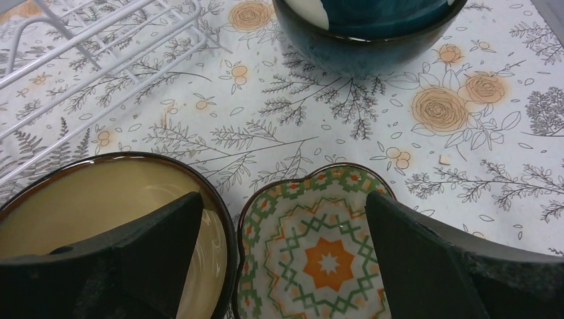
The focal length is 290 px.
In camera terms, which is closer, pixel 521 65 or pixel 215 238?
pixel 215 238

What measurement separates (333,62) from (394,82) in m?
0.070

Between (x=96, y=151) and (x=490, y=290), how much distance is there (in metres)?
0.244

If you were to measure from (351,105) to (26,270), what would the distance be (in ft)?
0.662

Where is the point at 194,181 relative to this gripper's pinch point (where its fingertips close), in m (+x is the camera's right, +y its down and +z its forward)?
(-0.047, -0.009, 0.004)

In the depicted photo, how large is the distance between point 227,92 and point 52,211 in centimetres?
13.7

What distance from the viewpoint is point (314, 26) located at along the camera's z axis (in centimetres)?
16.2

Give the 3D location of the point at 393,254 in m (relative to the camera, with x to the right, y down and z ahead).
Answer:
(0.043, 0.036, 0.113)

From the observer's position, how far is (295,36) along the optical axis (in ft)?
0.584

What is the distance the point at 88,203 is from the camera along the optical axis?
5.95 inches

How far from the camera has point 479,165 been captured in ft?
0.625

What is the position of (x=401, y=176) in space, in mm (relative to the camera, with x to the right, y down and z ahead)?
(78, 9, 191)

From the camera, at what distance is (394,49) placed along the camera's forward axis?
0.160 metres

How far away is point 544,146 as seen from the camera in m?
0.193

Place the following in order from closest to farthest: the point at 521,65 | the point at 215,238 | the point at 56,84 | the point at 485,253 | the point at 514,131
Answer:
the point at 485,253 → the point at 215,238 → the point at 514,131 → the point at 521,65 → the point at 56,84

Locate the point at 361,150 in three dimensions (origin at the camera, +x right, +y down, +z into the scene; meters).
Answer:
(0.053, -0.009, 0.200)

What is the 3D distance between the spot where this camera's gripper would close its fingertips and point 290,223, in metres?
0.017

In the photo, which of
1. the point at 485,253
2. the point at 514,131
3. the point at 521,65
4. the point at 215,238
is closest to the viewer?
the point at 485,253

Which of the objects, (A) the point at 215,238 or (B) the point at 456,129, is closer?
(A) the point at 215,238

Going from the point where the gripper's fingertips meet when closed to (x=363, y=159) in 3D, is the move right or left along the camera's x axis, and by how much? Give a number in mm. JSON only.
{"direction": "right", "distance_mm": 55}

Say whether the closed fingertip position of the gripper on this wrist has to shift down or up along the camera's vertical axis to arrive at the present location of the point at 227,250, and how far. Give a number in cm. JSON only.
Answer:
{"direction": "down", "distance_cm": 2.5}

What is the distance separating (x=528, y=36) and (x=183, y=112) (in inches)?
11.19

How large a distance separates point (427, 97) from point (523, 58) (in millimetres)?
87

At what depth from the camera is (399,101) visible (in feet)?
0.706

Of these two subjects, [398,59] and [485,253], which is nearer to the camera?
[485,253]

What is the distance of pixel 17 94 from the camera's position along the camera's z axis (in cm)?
24.2

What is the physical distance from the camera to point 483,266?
6.2 cm
